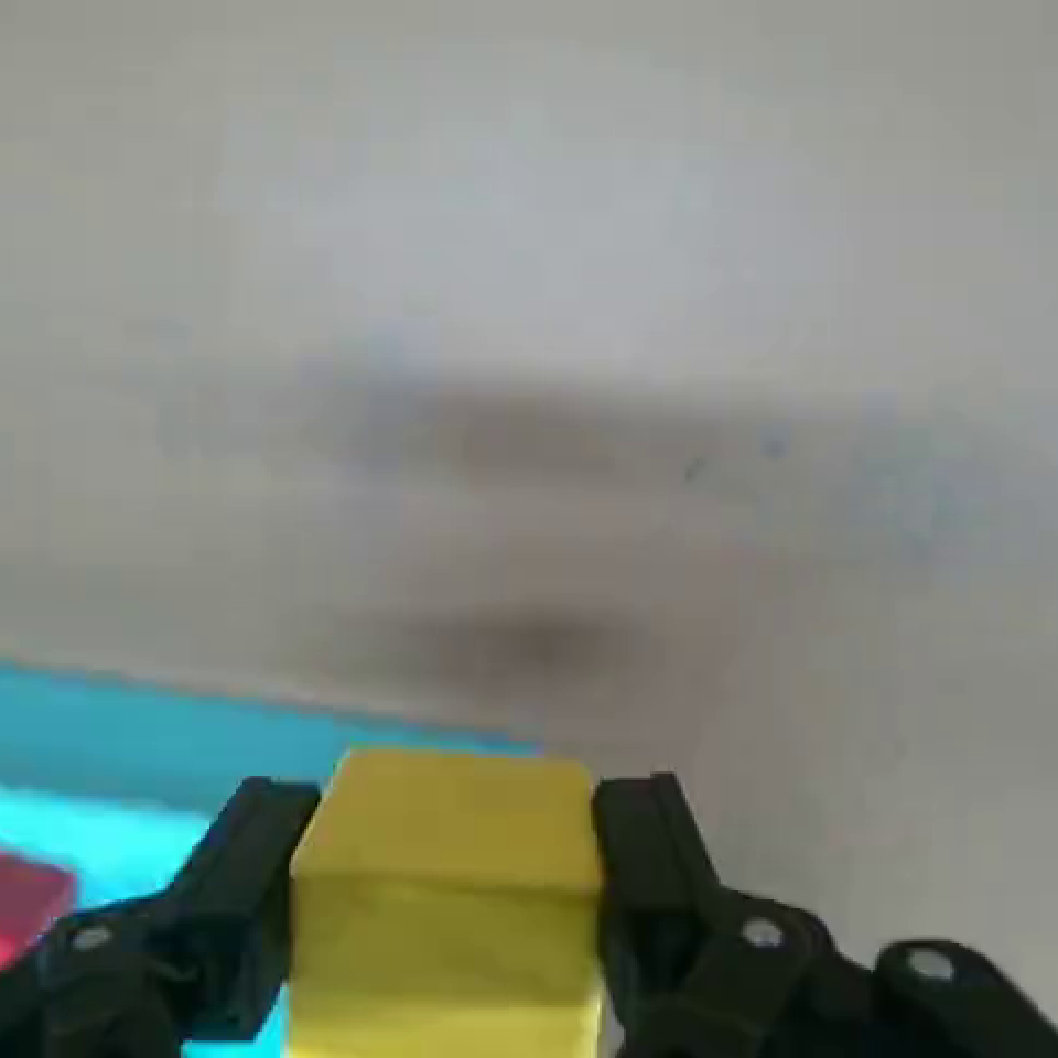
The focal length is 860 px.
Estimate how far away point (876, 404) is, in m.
0.319
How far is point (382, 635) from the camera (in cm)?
34.7
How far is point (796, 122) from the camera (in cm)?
29.5
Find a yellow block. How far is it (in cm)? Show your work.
Position in the image: (448, 876)
Opposite edges: (294, 903), (596, 903)
Size in the image = 596 - 294 = 302 px
Actual size: about 4.1 cm
Depth = focal length * actual size / size in the image = 860 * 4.1 / 302 = 11.7 cm
